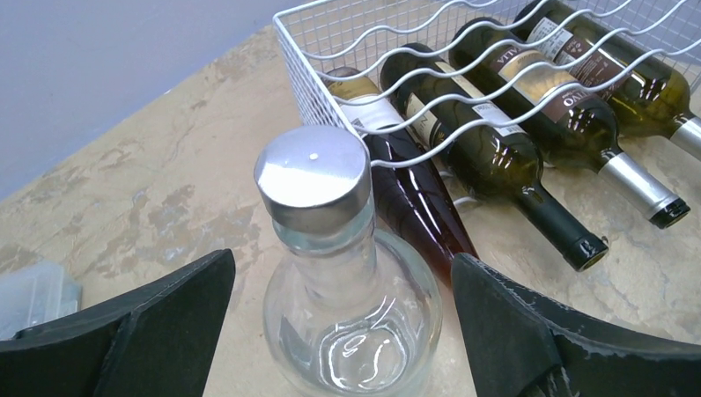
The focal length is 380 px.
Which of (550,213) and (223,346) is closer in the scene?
(550,213)

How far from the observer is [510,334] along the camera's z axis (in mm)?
89

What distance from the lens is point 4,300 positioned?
32.6 centimetres

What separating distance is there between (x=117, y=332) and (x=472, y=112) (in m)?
0.330

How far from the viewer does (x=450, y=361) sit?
29.7 cm

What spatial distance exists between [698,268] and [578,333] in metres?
0.358

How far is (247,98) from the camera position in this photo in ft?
1.744

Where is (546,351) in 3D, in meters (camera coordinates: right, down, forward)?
(0.038, 0.030, 0.072)

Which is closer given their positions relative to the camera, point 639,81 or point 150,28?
point 639,81

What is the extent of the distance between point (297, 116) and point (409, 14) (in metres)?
0.284

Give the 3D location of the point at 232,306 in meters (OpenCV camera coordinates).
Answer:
(-0.106, 0.098, 0.345)

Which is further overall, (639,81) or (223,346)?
(639,81)

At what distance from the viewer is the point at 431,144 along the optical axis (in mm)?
383

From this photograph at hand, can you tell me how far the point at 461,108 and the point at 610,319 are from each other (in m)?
0.218

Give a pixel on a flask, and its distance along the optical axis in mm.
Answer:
(352, 337), 170 mm

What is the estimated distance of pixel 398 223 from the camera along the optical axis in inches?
12.71

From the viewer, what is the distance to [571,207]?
0.369m

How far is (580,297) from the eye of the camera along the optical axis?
0.315 metres
